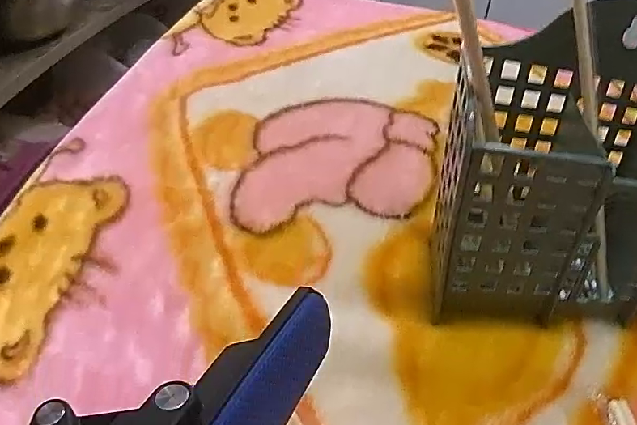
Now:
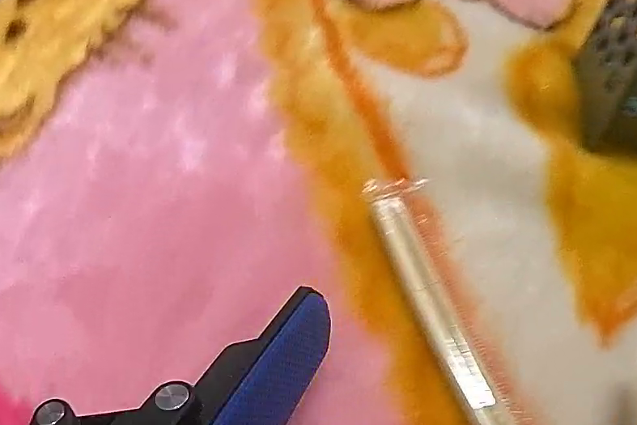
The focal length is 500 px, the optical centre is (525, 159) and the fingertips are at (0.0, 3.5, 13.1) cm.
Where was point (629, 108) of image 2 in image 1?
[455, 286]
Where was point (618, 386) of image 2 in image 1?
out of view
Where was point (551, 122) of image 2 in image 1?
[401, 306]
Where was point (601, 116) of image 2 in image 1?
[438, 295]
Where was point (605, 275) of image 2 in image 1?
[448, 423]
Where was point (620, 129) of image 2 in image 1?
[454, 302]
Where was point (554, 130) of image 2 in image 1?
[403, 312]
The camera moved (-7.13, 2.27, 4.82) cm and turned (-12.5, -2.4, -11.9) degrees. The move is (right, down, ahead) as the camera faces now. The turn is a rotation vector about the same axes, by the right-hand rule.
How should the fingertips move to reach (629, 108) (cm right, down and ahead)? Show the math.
In image 1: (455, 286)
Lens distortion: small
With the camera's turn undone = (455, 286) rotated by (12.5, 2.4, 11.9) degrees = (465, 160)
Shift in x = 465 - 629 = -164 px
Pixels from centre = 465 - 525 = -60 px
Depth = (focal length * move right - pixels from centre * move ahead) / shift = (500 * (-7.13) - (-60) * 4.82) / (-164) = (-3565 - (-289.2)) / (-164) = -3275.8 / (-164) = 20.0 cm
Right of the camera = (x - centre x) * depth / focal length = (629 - 525) * 20.0 / 500 = 4.2 cm
Down from the camera = (y - centre y) * depth / focal length = (108 - 159) * 20.0 / 500 = -2.0 cm
From the fingertips = (right, down, depth) - fingertips = (4.2, -2.0, 20.0) - (0.0, 3.5, 13.1) = (4.2, -5.5, 6.9) cm
Would closing now pinch that exact spot? no
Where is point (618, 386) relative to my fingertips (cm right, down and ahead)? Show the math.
In image 1: out of view, so can't triangulate
Estimated depth ~ 14.1 cm
Right of the camera ~ 2.9 cm
Down from the camera ~ 7.0 cm
From the fingertips = (right, down, depth) - fingertips = (2.9, 7.0, 14.1) - (0.0, 3.5, 13.1) = (2.9, 3.5, 1.0) cm
Would closing now pinch that exact spot? no
